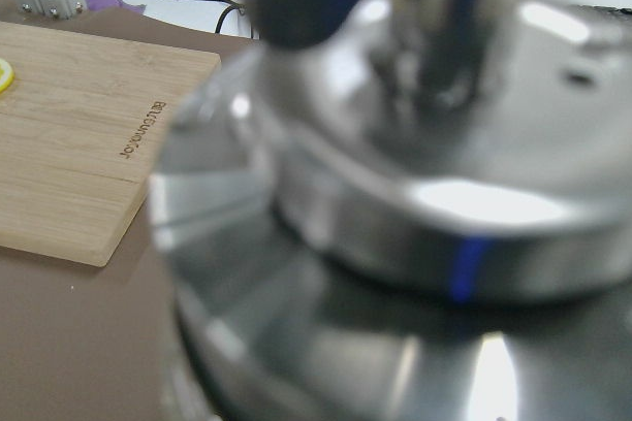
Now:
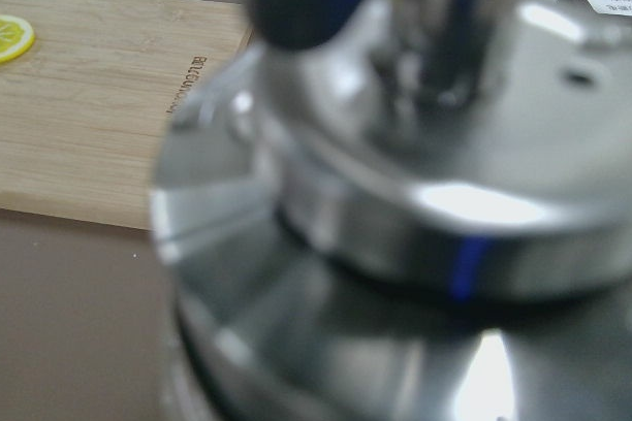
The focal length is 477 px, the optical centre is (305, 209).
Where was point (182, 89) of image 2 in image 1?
[138, 132]
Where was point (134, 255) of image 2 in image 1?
[72, 287]
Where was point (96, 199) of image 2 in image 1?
[42, 234]
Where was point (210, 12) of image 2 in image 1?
[177, 59]
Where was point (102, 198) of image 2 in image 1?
[48, 233]
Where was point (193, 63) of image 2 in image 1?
[153, 108]
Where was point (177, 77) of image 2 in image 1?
[135, 121]
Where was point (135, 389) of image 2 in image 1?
[52, 412]
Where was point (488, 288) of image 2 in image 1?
moved
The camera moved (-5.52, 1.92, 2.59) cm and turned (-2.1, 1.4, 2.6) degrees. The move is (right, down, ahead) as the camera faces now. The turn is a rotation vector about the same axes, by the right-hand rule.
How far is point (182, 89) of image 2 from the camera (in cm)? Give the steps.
In image 1: (138, 132)
Lens distortion: small
Without the rotation = (138, 132) rotated by (2.1, -1.4, -2.6) degrees = (120, 121)
Parallax in x = 120 - 182 = -62 px
Pixels from centre = 120 - 305 = -185 px
Depth = (focal length * move right - pixels from centre * move ahead) / parallax = (477 * (-5.52) - (-185) * 2.59) / (-62) = (-2633.04 - (-479.15)) / (-62) = -2153.89 / (-62) = 34.7 cm
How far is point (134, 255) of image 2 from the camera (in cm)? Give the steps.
In image 1: (72, 287)
Lens distortion: small
Without the rotation = (72, 287) rotated by (2.1, -1.4, -2.6) degrees = (62, 281)
Parallax in x = 62 - 134 = -72 px
Pixels from centre = 62 - 305 = -243 px
Depth = (focal length * move right - pixels from centre * move ahead) / parallax = (477 * (-5.52) - (-243) * 2.59) / (-72) = (-2633.04 - (-629.37)) / (-72) = -2003.67 / (-72) = 27.8 cm
